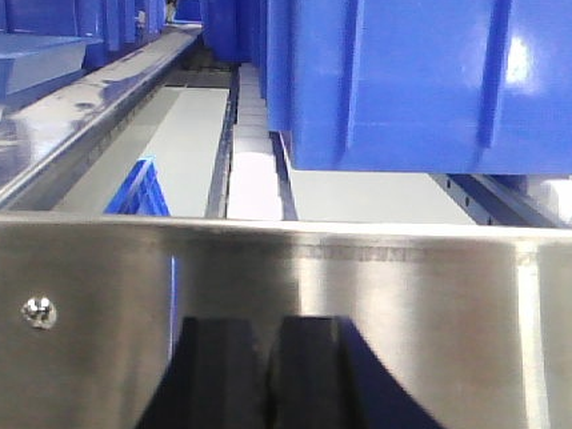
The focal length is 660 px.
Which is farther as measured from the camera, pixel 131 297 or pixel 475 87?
pixel 475 87

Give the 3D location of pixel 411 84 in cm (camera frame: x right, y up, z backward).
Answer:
(5.7, 5.9, -29.7)

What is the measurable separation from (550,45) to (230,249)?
0.191m

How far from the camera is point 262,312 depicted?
0.189 meters

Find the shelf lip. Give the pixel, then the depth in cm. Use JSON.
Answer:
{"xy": [263, 312], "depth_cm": 18.9}

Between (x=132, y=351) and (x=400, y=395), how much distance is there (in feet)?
0.369

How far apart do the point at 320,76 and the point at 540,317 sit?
0.150 metres

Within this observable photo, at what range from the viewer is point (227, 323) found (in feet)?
0.347

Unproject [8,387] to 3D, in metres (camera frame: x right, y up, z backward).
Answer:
(-0.077, -0.048, -0.183)

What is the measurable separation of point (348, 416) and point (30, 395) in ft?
0.415

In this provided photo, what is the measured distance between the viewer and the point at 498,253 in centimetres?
18.7

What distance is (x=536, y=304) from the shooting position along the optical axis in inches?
7.56

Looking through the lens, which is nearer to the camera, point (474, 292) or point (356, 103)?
point (474, 292)

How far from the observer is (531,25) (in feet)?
0.947

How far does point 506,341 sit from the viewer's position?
0.193 metres

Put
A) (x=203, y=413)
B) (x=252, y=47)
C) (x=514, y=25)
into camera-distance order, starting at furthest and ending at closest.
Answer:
(x=252, y=47) → (x=514, y=25) → (x=203, y=413)

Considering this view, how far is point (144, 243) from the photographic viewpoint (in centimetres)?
18.0

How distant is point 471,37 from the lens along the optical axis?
291mm
